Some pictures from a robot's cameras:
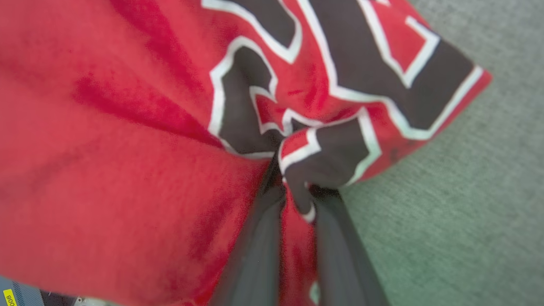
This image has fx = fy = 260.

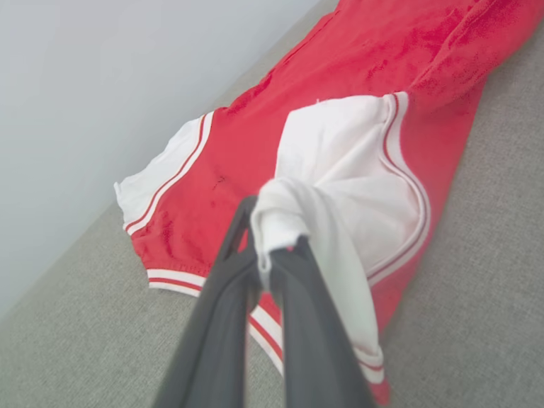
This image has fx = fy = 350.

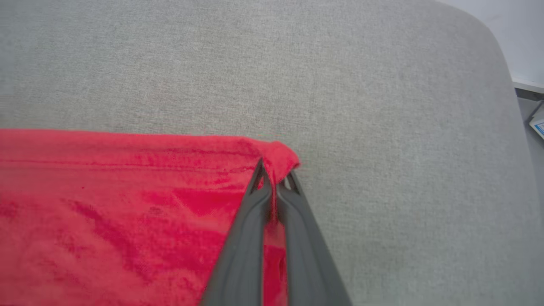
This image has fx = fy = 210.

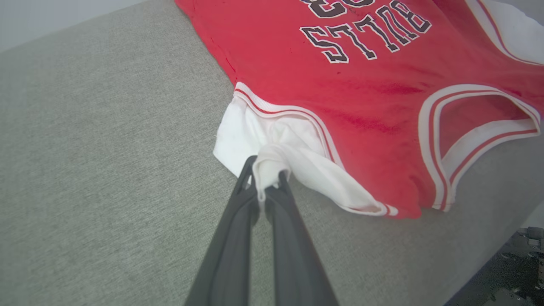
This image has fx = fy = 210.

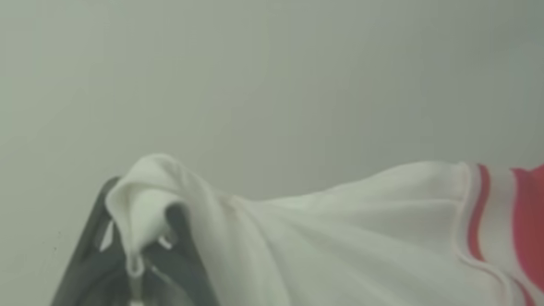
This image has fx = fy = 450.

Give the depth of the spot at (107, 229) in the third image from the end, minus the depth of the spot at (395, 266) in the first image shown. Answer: 3.0 inches
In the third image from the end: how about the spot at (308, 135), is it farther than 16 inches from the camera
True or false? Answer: false
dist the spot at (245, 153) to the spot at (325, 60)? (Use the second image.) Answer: about 5.2 inches
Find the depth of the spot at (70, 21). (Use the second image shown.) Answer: about 18.4 inches
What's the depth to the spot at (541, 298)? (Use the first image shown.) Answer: about 3.1 inches
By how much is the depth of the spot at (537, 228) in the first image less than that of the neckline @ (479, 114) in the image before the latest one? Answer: 4.5 inches
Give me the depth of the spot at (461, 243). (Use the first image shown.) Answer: about 3.3 inches
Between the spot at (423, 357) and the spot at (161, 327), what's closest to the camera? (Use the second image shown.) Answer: the spot at (423, 357)
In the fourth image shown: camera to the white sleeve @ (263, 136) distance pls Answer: about 6.1 inches
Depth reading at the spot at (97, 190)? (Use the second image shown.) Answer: about 22.8 inches
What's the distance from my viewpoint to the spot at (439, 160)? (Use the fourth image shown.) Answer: about 6.4 inches
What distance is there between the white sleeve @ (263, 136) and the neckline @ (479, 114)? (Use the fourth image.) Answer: about 8.3 inches
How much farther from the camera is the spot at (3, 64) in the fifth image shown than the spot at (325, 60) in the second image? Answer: 2.5 inches
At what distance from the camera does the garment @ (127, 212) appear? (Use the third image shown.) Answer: about 6.7 inches
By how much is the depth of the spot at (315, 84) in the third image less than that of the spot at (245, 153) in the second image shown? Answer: 4.9 inches
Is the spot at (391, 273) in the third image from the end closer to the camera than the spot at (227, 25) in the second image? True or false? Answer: true
